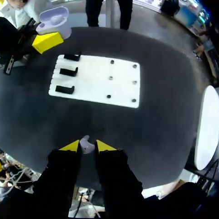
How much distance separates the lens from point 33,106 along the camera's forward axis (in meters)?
0.264

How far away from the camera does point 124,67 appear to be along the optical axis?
0.297 metres

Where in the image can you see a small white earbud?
(84, 144)

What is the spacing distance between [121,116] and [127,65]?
16.6 cm

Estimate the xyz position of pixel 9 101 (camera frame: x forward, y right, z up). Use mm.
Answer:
(248, -426, 34)

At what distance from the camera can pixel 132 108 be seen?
29.7 centimetres

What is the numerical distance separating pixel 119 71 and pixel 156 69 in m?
0.152

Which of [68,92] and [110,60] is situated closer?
[68,92]

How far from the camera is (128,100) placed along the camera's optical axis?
29.2 centimetres

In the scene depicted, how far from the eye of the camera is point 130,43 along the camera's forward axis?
31.1cm

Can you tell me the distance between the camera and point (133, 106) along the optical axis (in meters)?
0.293

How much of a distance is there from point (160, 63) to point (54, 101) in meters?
0.416

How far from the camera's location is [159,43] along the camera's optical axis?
32.5cm

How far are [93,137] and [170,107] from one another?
29.2 cm

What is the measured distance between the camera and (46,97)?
272mm

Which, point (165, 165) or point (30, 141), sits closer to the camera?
point (30, 141)

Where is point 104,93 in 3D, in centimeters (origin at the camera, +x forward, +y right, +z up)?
(28.8, -1.4, 4.9)
